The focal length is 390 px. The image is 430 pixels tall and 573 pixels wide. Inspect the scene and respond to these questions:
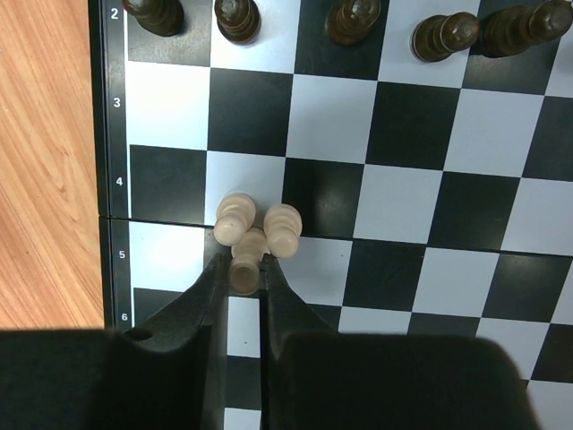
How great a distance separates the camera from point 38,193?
0.172 metres

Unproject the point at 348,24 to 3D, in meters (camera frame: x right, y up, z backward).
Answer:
(0.019, 0.060, -0.121)

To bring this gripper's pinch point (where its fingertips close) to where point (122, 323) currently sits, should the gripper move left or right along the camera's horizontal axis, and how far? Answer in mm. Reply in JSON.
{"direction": "left", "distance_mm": 62}

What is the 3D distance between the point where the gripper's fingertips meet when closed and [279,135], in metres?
0.051

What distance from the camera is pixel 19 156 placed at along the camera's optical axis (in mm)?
166

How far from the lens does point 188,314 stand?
0.277ft

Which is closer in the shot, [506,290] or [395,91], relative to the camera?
[395,91]

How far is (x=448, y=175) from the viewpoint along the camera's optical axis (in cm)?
15.7

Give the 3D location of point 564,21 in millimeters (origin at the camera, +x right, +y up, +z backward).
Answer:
(81, 57, -116)

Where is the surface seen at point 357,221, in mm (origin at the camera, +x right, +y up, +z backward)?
(29, -3, -163)

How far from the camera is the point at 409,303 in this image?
175 mm

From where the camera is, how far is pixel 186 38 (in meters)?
0.140

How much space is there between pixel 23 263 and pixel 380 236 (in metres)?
0.172

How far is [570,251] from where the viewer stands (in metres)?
0.169

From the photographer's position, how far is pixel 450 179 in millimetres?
158

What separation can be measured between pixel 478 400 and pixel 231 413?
0.616ft

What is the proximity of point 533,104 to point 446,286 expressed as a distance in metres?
0.080

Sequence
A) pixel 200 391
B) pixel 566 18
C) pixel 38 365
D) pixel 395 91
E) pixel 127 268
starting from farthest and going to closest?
pixel 127 268 > pixel 395 91 > pixel 566 18 > pixel 200 391 > pixel 38 365

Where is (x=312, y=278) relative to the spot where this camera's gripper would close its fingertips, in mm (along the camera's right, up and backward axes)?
(26, -9, -22)

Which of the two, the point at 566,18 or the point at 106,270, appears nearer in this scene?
the point at 566,18

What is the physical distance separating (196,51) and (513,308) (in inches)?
6.82

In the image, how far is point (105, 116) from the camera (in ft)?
0.482

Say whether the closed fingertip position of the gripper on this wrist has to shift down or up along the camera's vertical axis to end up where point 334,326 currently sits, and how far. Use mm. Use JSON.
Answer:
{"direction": "down", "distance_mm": 32}

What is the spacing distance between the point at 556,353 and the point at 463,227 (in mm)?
81

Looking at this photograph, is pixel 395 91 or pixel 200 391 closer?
pixel 200 391

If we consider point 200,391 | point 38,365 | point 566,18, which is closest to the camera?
point 38,365

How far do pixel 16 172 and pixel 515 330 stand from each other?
24.0cm
